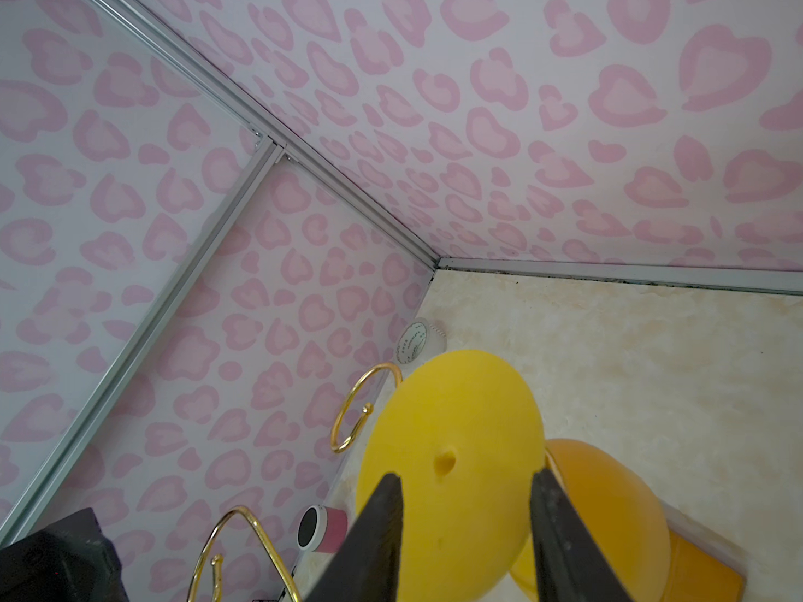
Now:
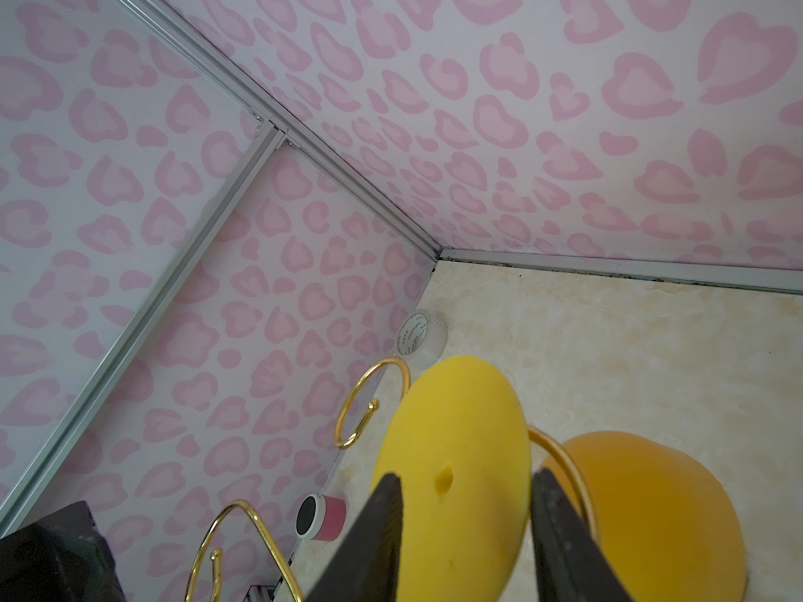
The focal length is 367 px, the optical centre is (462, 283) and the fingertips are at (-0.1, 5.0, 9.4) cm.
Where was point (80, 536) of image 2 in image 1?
[87, 540]
